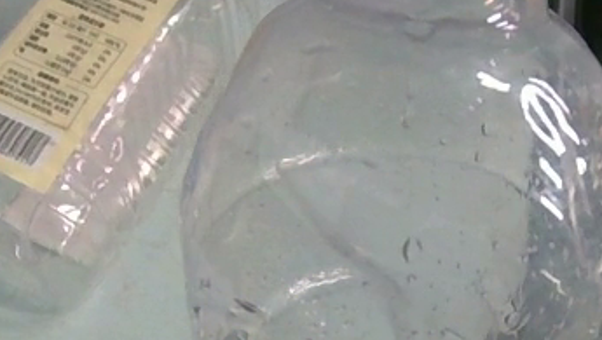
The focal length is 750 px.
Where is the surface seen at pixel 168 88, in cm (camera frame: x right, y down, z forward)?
(-6.0, -3.7, 36.5)

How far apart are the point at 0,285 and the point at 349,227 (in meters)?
0.323

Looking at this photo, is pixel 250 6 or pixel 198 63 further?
pixel 250 6

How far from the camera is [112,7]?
1.114 feet

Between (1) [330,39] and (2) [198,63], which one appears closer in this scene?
(1) [330,39]

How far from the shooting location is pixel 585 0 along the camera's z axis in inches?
17.40

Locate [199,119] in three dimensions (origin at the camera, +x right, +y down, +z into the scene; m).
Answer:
(-0.052, -0.026, 0.413)

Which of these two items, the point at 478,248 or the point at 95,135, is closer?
the point at 478,248

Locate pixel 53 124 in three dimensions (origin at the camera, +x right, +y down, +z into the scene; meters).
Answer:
(-0.096, -0.017, 0.312)

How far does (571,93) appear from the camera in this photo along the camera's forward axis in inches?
3.30

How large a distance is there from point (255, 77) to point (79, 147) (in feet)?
0.766

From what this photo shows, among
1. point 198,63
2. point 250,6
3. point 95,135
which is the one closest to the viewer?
point 95,135

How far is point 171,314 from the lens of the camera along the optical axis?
0.359 m

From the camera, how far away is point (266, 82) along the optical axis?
88mm

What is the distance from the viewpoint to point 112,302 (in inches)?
14.24

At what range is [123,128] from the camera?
332 millimetres

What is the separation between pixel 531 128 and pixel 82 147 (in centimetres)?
25.5

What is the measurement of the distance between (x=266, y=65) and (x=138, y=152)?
10.81 inches

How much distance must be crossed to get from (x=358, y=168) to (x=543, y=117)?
21 millimetres

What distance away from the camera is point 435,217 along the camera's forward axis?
0.259 ft

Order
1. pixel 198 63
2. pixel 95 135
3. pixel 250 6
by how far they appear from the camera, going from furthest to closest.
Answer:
pixel 250 6 > pixel 198 63 > pixel 95 135

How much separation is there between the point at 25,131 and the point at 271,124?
0.810ft

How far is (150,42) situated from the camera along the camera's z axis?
33.4cm
